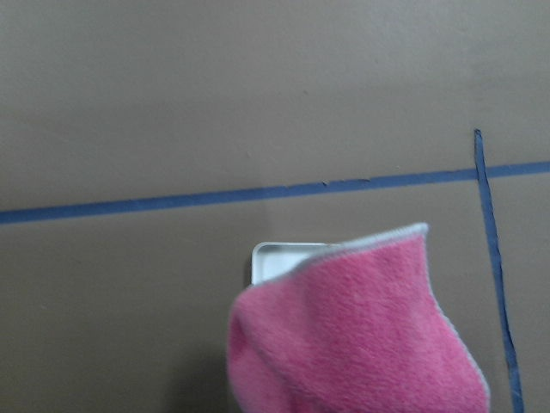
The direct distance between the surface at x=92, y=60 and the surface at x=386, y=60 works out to 24.2 centimeters.
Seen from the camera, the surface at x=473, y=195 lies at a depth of 33.6 centimeters.
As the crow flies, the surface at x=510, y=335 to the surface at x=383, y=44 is 26.4 centimeters.
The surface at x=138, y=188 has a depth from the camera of 31.1 centimeters.
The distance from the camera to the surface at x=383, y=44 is 34.3 centimeters.
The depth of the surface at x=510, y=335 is 32.4 centimeters.
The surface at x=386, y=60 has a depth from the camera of 34.2 centimeters.
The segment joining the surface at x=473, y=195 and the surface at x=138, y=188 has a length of 27.4 centimeters.
